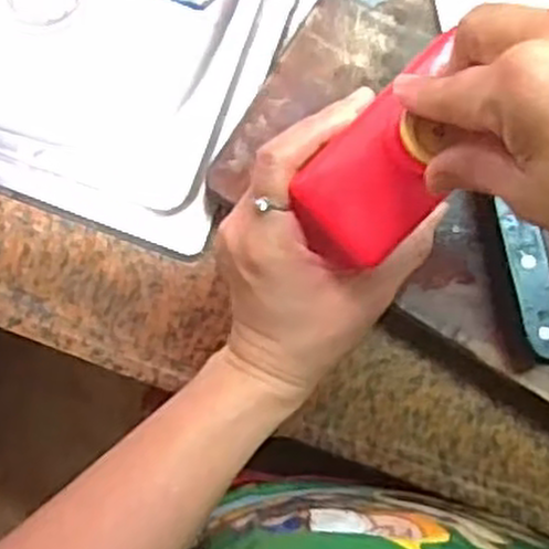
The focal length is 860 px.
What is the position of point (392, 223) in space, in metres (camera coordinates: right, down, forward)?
(0.050, -0.023, 0.385)

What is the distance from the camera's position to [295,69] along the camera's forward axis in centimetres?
52.8

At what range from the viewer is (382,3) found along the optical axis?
0.534m

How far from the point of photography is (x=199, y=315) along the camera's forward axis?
555mm

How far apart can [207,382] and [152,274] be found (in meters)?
0.138

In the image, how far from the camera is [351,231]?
38.6cm

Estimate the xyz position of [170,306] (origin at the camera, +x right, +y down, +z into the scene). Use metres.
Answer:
(-0.067, 0.020, 0.554)

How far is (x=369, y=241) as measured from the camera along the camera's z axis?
1.266 ft

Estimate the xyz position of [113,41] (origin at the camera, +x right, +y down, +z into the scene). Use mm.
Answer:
(-147, -212, 758)

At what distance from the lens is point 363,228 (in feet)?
1.263

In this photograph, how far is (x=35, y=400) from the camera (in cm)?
128.5

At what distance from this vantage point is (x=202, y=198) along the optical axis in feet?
1.829

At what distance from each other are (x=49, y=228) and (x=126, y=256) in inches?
2.11

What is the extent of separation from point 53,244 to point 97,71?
0.901ft

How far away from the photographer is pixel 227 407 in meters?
0.417
